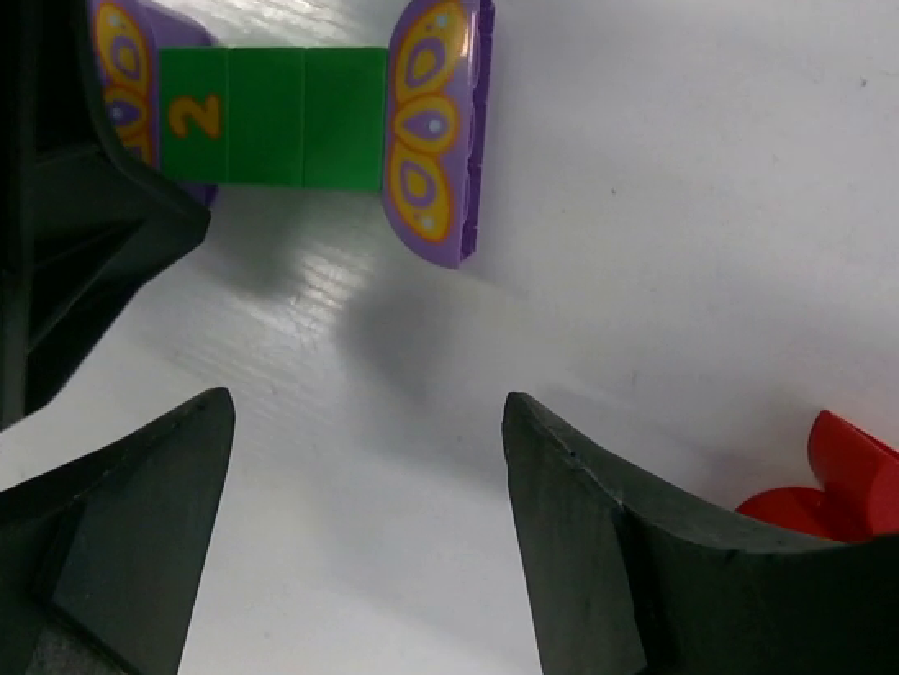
Q: Is the bar located at (285,115) sitting left or right of the red brick located at (834,487) in the photo?
(A) left (B) right
A: (A)
Q: Taking the bar located at (285,115) as the starting point, is the red brick located at (834,487) up or down in the frame?
(A) up (B) down
A: (B)
Q: Along the gripper's pointing axis, does a displacement of 4 inches bring the fingertips beyond the plane level with the bar located at (285,115)?
(A) Yes (B) No
A: (A)
